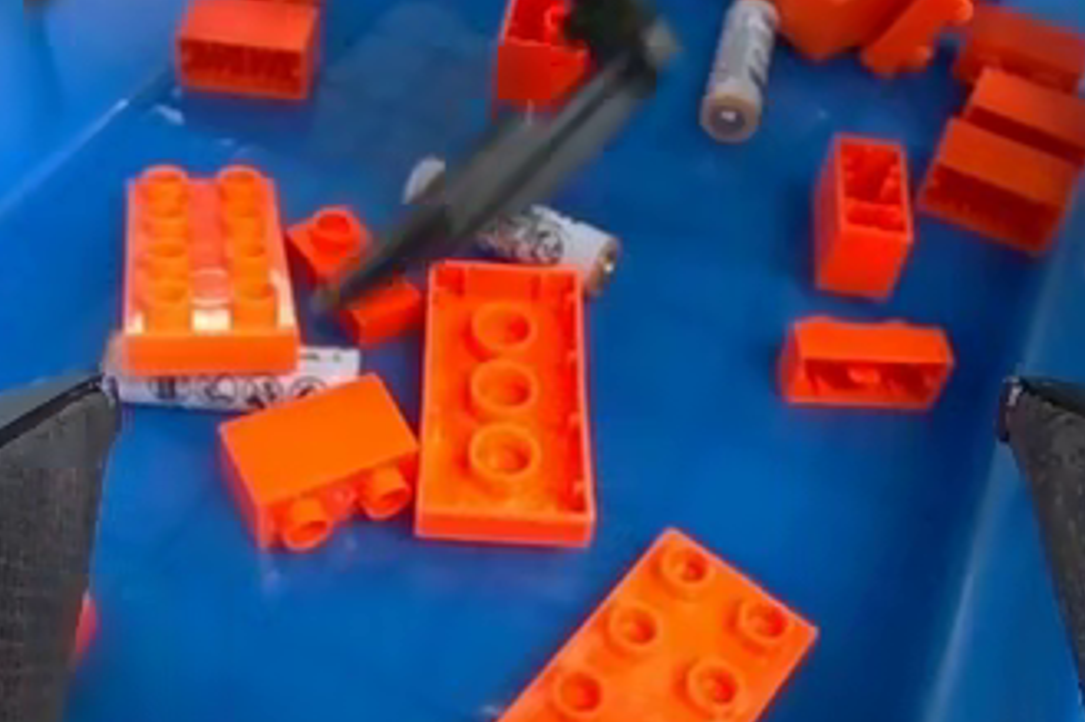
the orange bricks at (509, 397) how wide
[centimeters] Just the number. 2.8
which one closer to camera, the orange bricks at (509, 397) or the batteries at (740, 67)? orange bricks
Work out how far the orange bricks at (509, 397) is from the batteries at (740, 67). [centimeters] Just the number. 11.1
